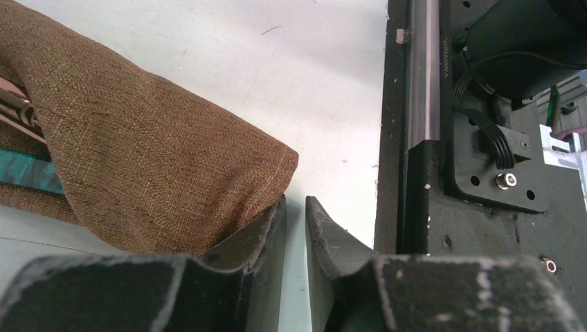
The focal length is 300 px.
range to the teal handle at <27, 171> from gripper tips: 10.7 centimetres
